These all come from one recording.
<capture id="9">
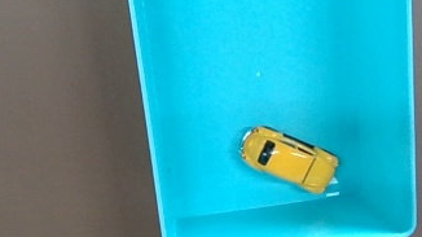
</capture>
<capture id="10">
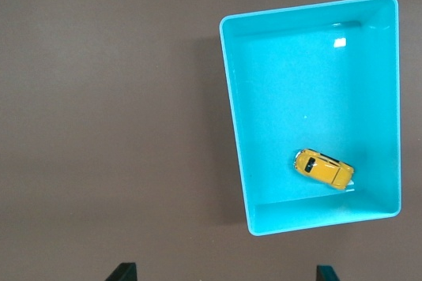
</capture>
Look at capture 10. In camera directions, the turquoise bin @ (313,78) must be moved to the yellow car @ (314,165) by 0.3 cm right, 14.8 cm down and 0.2 cm forward.
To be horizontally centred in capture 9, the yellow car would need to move left.
